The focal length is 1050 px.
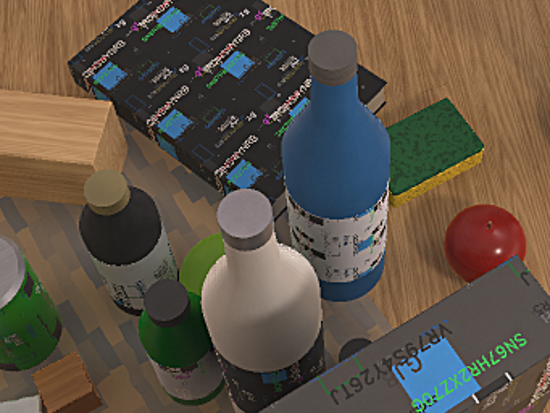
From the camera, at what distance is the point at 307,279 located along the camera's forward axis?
0.665 metres

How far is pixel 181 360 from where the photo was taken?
0.753 metres

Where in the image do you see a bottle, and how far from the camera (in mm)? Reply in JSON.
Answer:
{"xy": [262, 308], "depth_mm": 640}

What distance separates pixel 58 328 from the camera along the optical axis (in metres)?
0.867

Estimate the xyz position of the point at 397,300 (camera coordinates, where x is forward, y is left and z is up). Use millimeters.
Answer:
(872, -101, -77)

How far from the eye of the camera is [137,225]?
0.772 m

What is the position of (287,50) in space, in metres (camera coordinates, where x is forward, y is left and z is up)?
(0.955, -0.012, 0.142)

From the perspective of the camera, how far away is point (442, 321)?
570 mm

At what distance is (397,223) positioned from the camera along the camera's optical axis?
0.904 metres

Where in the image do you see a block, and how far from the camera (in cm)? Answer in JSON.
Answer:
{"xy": [34, 144], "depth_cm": 87.1}

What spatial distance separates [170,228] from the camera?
91.7 cm

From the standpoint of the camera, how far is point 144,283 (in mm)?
828
